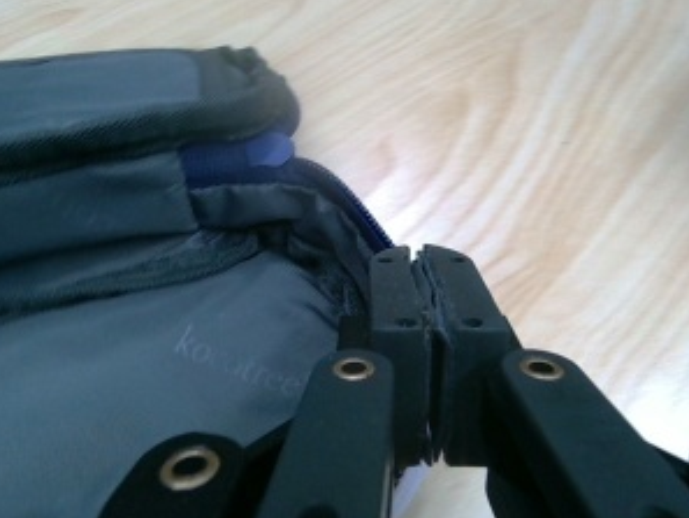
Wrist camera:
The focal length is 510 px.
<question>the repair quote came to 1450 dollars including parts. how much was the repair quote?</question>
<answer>the repair quote was 1450 dollars.</answer>
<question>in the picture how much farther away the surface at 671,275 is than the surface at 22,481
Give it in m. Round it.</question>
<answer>~0.07 m</answer>
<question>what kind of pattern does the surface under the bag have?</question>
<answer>light wood grain</answer>
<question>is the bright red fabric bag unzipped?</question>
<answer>the bag is dark grey-blue, not red</answer>
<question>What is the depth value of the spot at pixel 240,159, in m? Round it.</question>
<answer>~0.15 m</answer>
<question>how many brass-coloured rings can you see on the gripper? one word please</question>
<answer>three</answer>
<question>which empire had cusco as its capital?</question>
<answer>the inca empire</answer>
